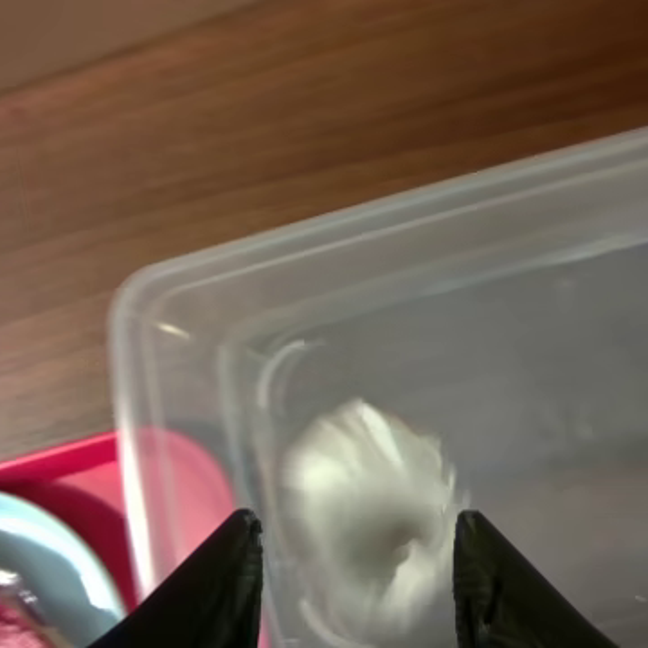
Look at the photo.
The red tray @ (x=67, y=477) lies roughly 24.9 centimetres from the fingertips.
